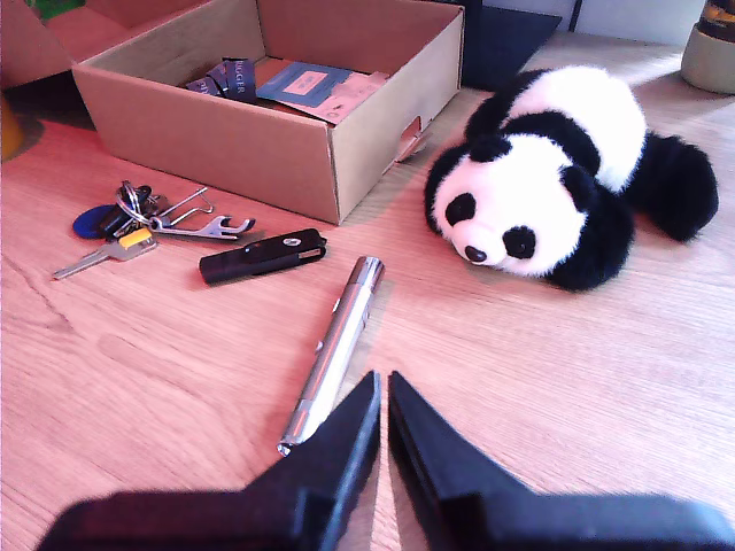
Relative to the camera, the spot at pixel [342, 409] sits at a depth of 11 cm.
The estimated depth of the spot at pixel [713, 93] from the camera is 45 cm.
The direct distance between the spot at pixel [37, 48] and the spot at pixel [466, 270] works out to 37 cm.
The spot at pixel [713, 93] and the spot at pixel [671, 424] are 35 cm apart.
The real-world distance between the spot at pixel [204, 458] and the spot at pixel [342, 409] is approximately 15 cm.
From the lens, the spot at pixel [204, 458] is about 23 cm away.
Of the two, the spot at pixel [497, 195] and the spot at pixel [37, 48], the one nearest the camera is the spot at pixel [497, 195].
